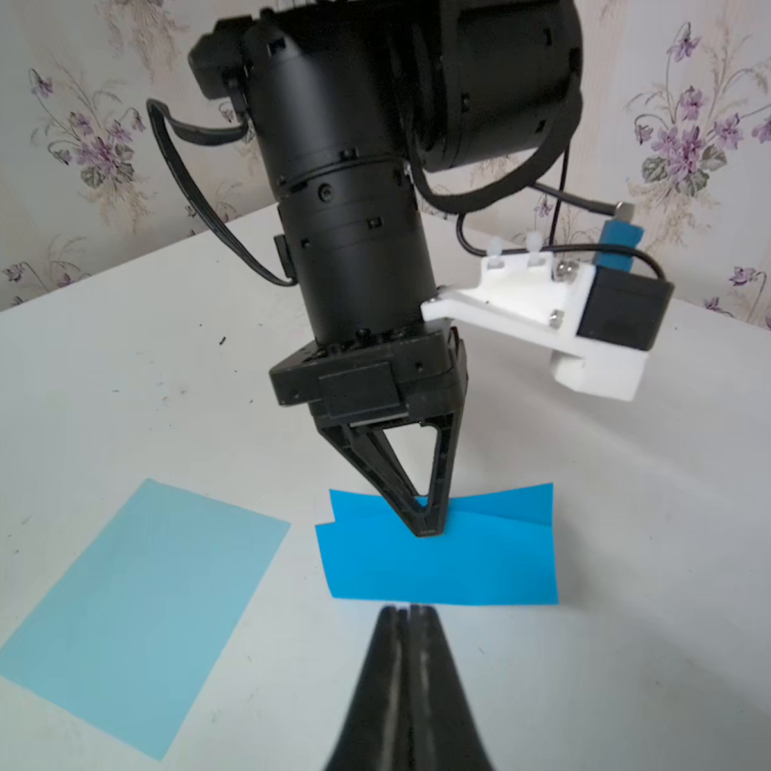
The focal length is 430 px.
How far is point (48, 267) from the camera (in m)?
0.554
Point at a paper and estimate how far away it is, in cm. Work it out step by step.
Position in the image: (439, 567)
Edge pixels: (320, 551), (554, 544)
Size in the image = √((554 − 320)² + (551 − 544)²) = 234 px
Physical size ≈ 12.1 cm
Distance = focal length × physical size / size in the image = 430 × 12.1 / 234 = 22.2 cm
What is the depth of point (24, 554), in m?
0.273
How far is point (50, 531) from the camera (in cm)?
28.4
